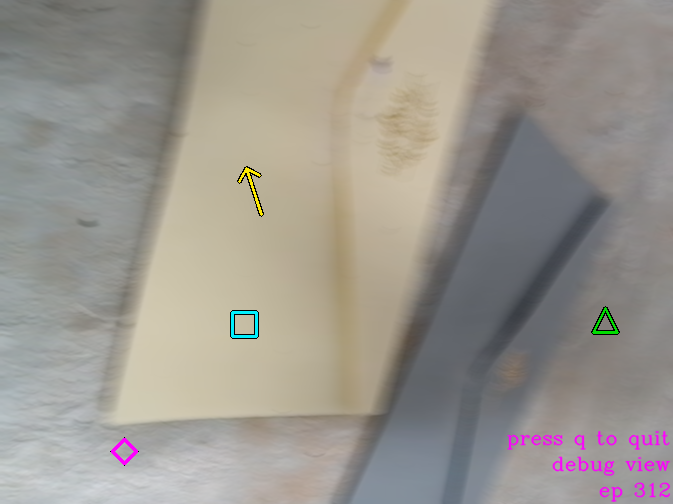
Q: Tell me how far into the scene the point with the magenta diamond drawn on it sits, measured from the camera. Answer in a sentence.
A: Along the camera's viewing axis, the point with the magenta diamond drawn on it is 19.3 centimetres out.
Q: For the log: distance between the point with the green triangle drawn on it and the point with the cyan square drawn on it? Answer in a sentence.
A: The segment joining the point with the green triangle drawn on it and the point with the cyan square drawn on it has a length of 25.3 centimetres.
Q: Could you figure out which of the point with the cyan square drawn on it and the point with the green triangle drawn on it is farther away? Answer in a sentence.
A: Looking at the point with the cyan square drawn on it and the point with the green triangle drawn on it, the one further back is the point with the green triangle drawn on it.
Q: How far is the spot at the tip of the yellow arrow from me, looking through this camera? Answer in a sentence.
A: Seen from the camera, the spot at the tip of the yellow arrow lies at a depth of 18.7 centimetres.
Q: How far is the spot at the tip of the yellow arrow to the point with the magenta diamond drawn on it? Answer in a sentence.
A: A string stretched from the spot at the tip of the yellow arrow to the point with the magenta diamond drawn on it would measure 9.3 centimetres.
